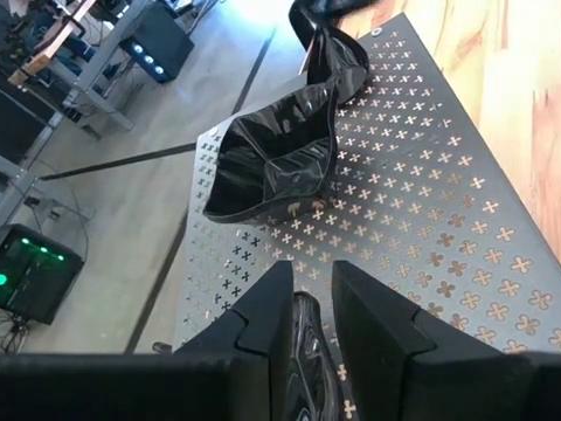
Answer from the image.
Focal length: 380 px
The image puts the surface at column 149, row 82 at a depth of three hundred seventy-eight centimetres.
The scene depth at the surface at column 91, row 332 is two hundred three centimetres.
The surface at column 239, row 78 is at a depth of two hundred seventy-three centimetres.
